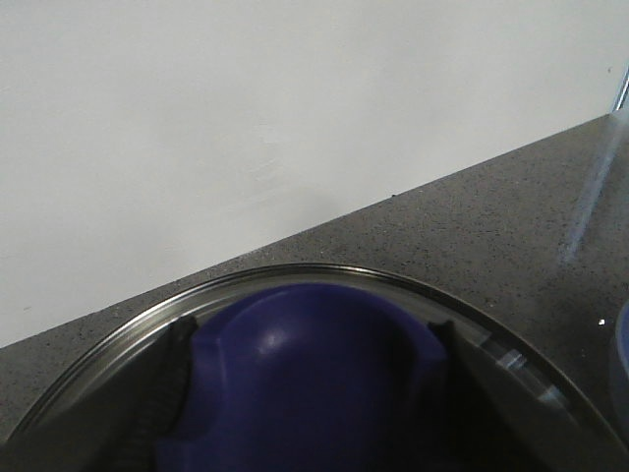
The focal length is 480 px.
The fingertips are 0.192 m off the counter.
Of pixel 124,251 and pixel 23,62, pixel 23,62 is higher.
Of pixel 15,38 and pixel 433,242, pixel 433,242 is lower.
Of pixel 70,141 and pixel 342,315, pixel 342,315 is higher.
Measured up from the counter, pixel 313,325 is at 0.206 m.
